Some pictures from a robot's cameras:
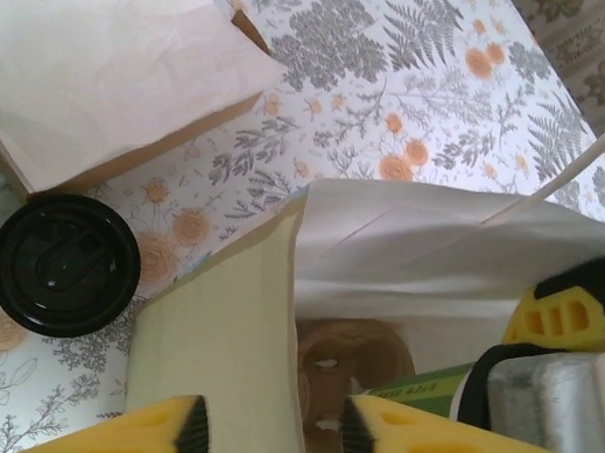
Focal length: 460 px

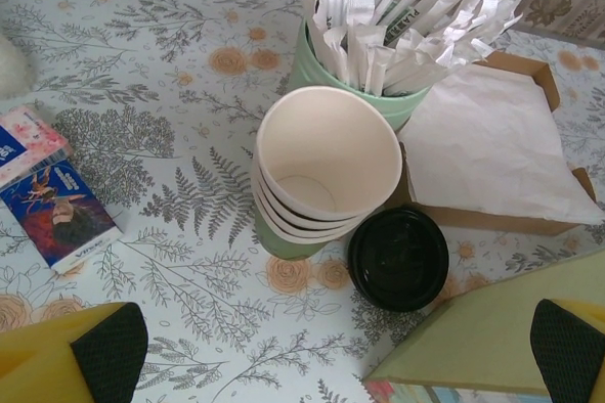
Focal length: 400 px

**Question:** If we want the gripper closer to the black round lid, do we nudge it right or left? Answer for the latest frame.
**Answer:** right

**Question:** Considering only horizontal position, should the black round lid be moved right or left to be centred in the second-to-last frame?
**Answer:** right

